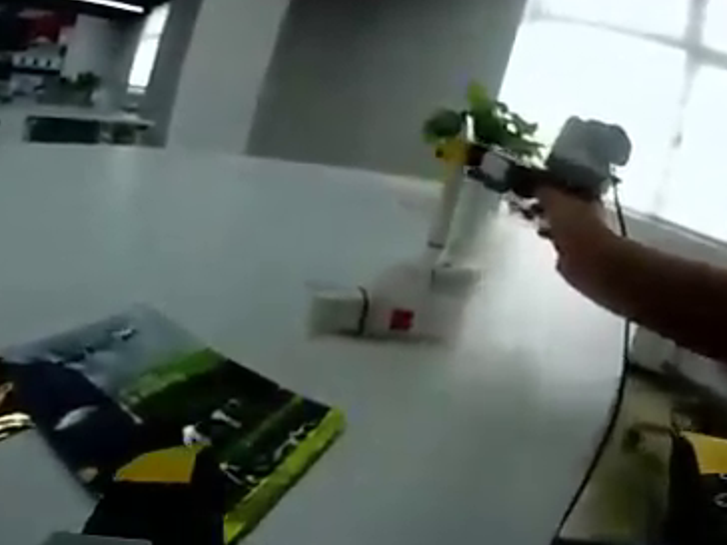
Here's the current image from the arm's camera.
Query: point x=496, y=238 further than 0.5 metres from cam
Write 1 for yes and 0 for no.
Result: 1
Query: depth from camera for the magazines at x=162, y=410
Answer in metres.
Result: Approx. 0.180 metres.
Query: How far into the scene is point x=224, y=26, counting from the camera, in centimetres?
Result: Approx. 252.8 centimetres.
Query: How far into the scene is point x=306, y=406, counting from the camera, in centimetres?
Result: Approx. 21.2 centimetres.
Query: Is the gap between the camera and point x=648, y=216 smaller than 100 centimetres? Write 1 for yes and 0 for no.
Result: 0
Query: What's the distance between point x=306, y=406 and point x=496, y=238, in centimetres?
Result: Approx. 74.0 centimetres.
